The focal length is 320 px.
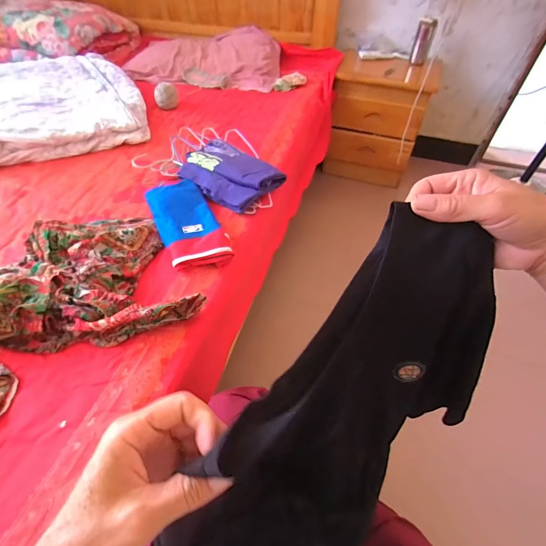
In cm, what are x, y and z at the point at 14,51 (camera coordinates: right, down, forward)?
(-111.6, -95.9, 137.6)

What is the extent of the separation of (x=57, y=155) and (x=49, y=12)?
896mm

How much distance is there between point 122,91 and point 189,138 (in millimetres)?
389

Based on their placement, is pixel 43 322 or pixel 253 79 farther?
pixel 253 79

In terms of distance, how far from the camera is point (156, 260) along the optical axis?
679 millimetres

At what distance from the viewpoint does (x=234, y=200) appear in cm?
79.9

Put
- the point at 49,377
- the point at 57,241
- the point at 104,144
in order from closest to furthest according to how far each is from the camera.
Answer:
the point at 49,377, the point at 57,241, the point at 104,144

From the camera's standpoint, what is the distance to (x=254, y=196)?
0.806 metres

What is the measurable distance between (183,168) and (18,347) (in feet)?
1.837

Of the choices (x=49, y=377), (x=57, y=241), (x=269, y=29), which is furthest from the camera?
(x=269, y=29)

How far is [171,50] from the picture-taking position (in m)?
1.483

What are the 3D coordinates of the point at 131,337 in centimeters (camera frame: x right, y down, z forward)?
(-25.0, 11.3, 56.2)

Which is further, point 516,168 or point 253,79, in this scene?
point 516,168

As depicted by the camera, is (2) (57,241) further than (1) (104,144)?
No

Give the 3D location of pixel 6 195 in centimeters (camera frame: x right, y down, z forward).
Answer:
(-70.1, -20.3, 83.7)

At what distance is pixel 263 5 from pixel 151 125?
912 mm

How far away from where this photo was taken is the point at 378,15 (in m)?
1.518

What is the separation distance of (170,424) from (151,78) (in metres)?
1.571

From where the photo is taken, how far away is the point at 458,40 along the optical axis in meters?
1.516

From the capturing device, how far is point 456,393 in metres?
0.390

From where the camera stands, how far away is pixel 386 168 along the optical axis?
61.03 inches

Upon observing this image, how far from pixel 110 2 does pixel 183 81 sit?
0.764 metres

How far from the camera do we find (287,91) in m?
1.379
